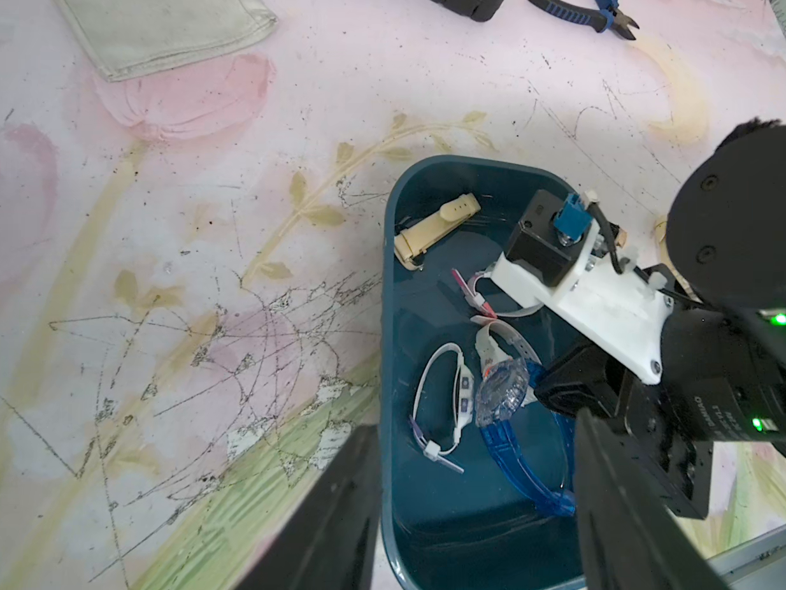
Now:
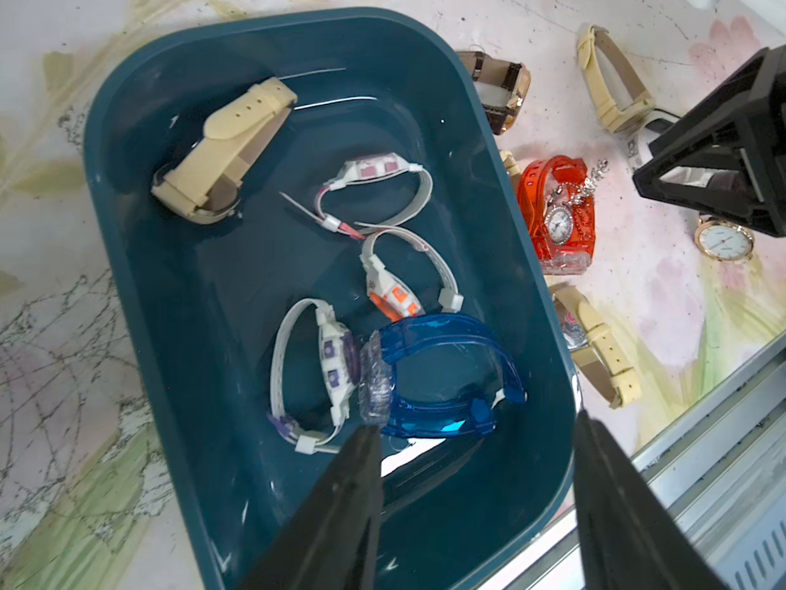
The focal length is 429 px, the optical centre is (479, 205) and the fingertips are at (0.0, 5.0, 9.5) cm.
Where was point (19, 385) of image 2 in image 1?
[271, 341]
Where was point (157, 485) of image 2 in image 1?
[328, 446]
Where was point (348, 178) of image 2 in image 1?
[497, 272]
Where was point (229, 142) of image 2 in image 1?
[445, 223]
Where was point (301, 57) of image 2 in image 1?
[485, 185]
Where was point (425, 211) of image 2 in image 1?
[530, 315]
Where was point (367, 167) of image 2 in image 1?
[512, 268]
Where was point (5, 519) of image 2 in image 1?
[238, 431]
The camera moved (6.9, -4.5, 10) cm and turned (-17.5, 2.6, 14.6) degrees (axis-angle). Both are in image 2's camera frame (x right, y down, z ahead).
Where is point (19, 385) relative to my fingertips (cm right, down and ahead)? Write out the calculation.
Match in image 1: (271, 341)
Lens distortion: small
With the camera's turn undone = (271, 341) rotated by (17.5, -2.6, -14.6) degrees = (284, 256)
Parallax in x = 284 - 19 = 265 px
Pixels from centre = 284 - 479 = -195 px
Depth = (focal length · move right - pixels from centre · move ahead) / parallax = (429 · 6.9 - (-195) · 10) / 265 = (2960.1 - (-1950)) / 265 = 4910.1 / 265 = 18.5 cm
Right of the camera ≈ -19.9 cm
Down from the camera ≈ 7.3 cm
Offset = (right, down, depth) - fingertips = (-19.9, 7.3, 18.5) - (0.0, 5.0, 9.5) = (-19.9, 2.3, 9.0) cm
If I closed now, would that point be between the fingertips? no
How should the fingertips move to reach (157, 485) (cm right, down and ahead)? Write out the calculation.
Match in image 1: (328, 446)
Lens distortion: small
With the camera's turn undone = (328, 446) rotated by (17.5, -2.6, -14.6) degrees = (369, 326)
Parallax in x = 369 - 157 = 212 px
Pixels from centre = 369 - 479 = -110 px
Depth = (focal length · move right - pixels from centre · move ahead) / parallax = (429 · 6.9 - (-110) · 10) / 212 = (2960.1 - (-1100)) / 212 = 4060.1 / 212 = 19.2 cm
Right of the camera ≈ -14.4 cm
Down from the camera ≈ 11.8 cm
Offset = (right, down, depth) - fingertips = (-14.4, 11.8, 19.2) - (0.0, 5.0, 9.5) = (-14.4, 6.8, 9.7) cm
If I closed now, would that point be between the fingertips? no
